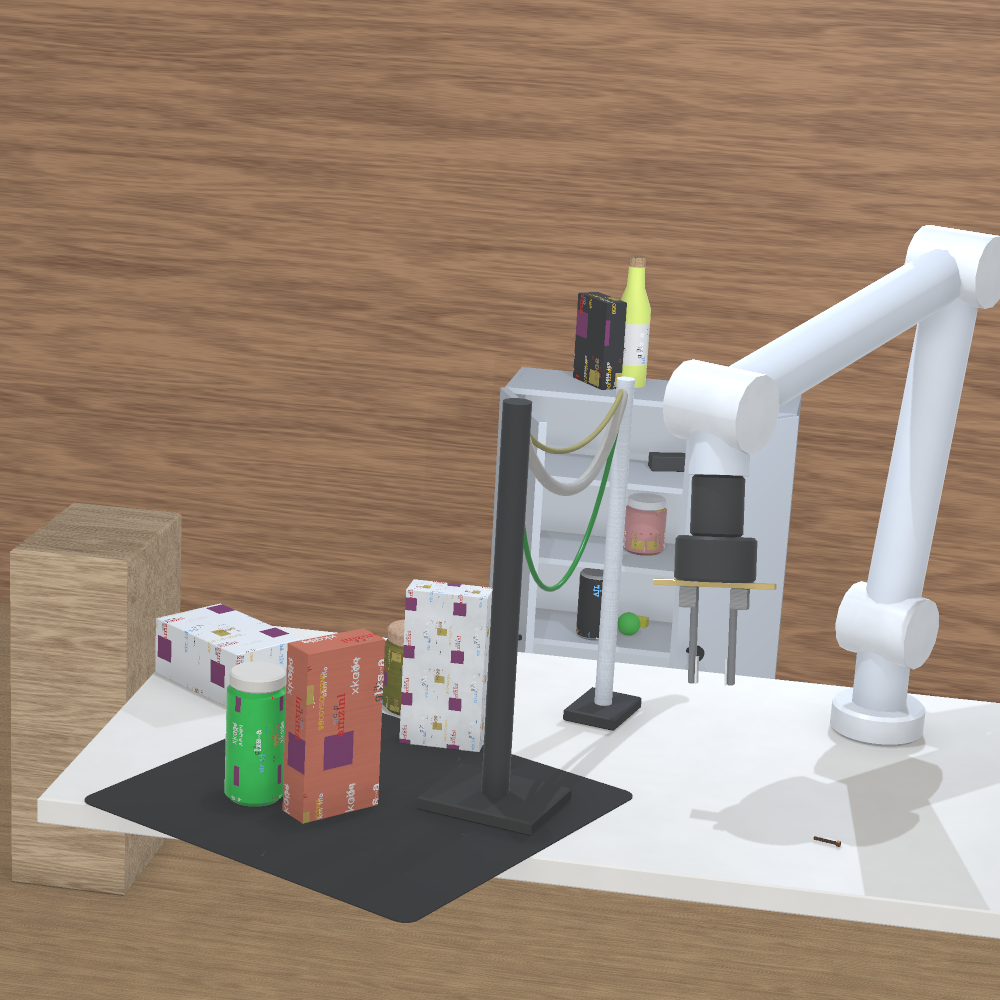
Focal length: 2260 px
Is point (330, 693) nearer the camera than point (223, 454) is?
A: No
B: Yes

B

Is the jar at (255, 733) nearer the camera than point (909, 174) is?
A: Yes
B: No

A

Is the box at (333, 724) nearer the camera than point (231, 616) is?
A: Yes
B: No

A

